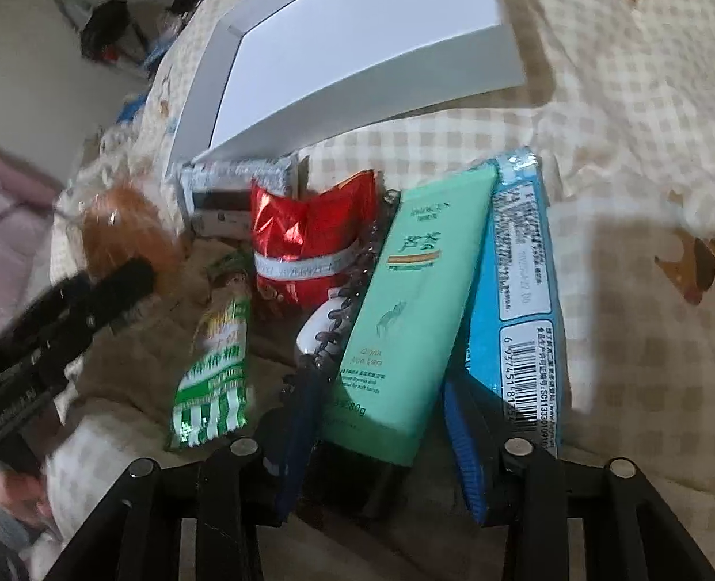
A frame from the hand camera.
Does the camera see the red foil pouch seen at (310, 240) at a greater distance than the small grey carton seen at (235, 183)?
no

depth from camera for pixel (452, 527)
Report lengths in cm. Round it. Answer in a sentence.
The estimated depth of pixel (452, 527) from the camera is 9cm.

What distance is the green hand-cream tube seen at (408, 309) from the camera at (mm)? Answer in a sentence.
The camera sees the green hand-cream tube seen at (408, 309) at a depth of 121mm.

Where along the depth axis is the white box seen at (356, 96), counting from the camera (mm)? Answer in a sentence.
Looking through the camera, the white box seen at (356, 96) is about 147mm away.

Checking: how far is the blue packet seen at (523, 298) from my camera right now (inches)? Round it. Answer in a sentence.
From where the picture was taken, the blue packet seen at (523, 298) is about 4in away.

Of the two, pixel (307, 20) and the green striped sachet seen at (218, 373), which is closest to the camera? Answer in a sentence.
Between pixel (307, 20) and the green striped sachet seen at (218, 373), the one more in the foreground is the green striped sachet seen at (218, 373).

